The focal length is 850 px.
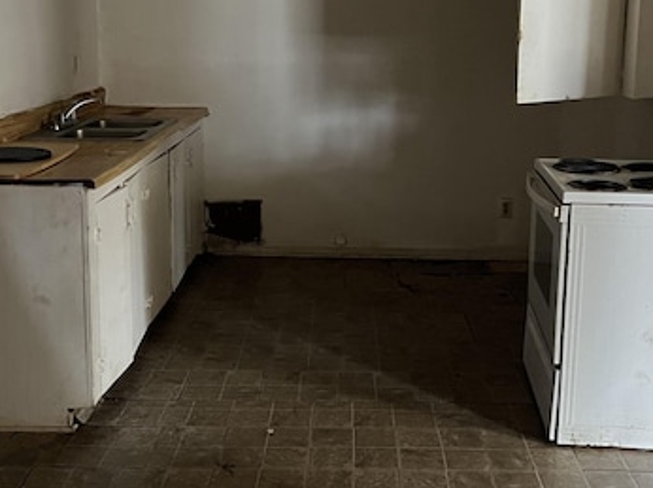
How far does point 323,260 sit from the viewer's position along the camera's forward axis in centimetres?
487

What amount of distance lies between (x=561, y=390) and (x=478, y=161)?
224 cm

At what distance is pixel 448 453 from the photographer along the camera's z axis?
2773mm

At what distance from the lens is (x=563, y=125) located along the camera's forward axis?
4.71 metres

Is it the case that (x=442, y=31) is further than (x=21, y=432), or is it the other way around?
(x=442, y=31)

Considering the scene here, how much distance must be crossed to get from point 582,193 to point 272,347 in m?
1.55

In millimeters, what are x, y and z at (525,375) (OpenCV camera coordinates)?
(774, 511, 3337)

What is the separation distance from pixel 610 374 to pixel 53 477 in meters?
1.75

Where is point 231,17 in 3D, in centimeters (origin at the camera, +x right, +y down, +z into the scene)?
(-52, -125, 464)

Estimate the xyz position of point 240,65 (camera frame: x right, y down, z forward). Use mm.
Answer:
(-477, -998, 4704)

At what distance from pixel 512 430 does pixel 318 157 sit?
91.0 inches

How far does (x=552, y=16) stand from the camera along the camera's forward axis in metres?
3.17

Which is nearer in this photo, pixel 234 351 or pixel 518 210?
pixel 234 351

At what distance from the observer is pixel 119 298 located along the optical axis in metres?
3.11

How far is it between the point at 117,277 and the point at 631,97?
79.7 inches

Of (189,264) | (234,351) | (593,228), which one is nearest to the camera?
(593,228)

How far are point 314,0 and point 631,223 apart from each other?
2570 millimetres

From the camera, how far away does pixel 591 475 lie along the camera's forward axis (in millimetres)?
2638

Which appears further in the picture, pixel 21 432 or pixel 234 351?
pixel 234 351

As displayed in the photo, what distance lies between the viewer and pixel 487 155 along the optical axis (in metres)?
4.79

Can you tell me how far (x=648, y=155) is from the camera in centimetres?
371

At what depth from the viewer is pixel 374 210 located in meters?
4.89

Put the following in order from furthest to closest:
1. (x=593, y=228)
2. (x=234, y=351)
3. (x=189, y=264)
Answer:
(x=189, y=264), (x=234, y=351), (x=593, y=228)
